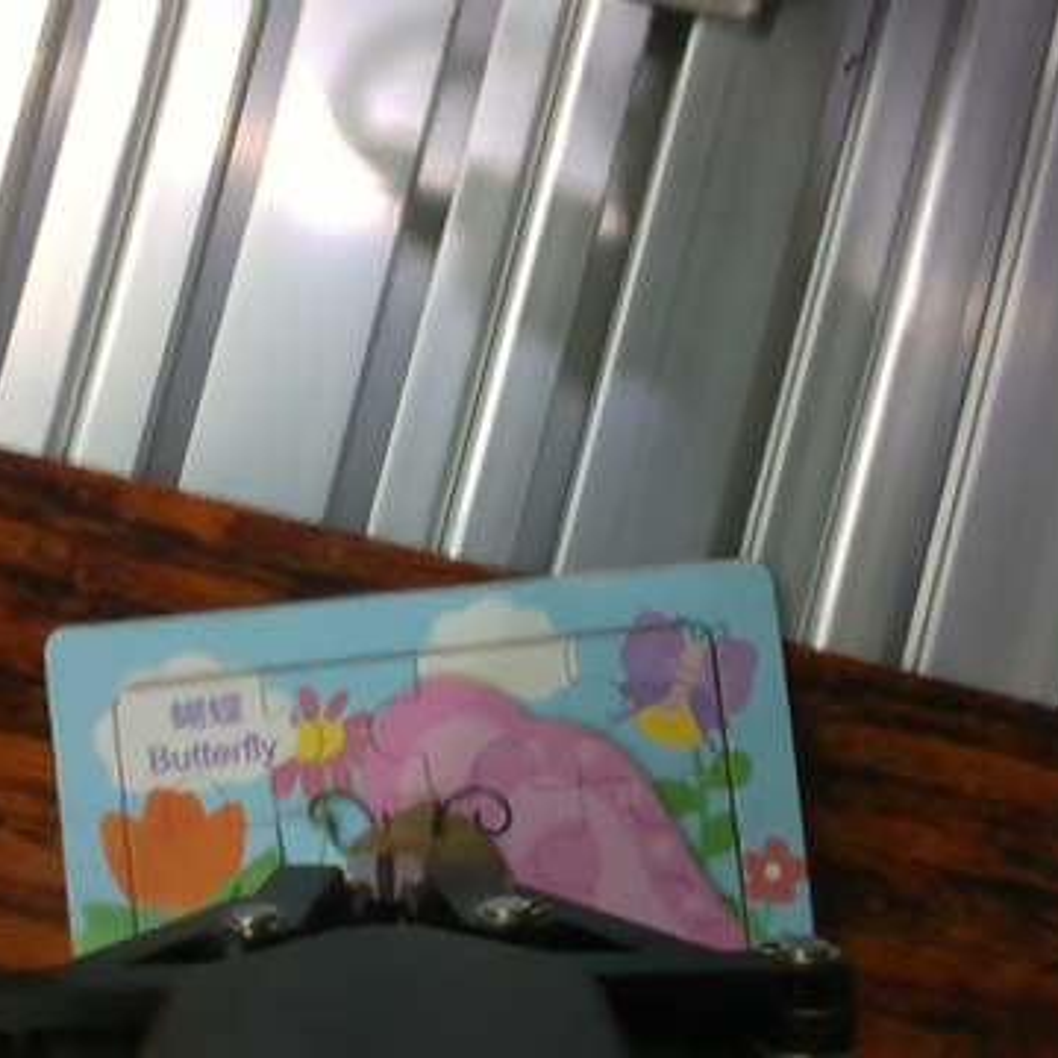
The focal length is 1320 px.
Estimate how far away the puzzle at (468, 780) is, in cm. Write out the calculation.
Actual span ~ 14.7 cm
Edge pixels: (62, 819), (788, 750)
Span in pixels = sqrt((788 - 62)**2 + (819 - 750)**2) = 729 px
Distance from the camera = focal length * actual span / span in pixels = 1320 * 14.7 / 729 = 26.6 cm
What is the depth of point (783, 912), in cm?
27.2
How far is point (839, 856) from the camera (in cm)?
27.8
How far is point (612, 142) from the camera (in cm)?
28.0
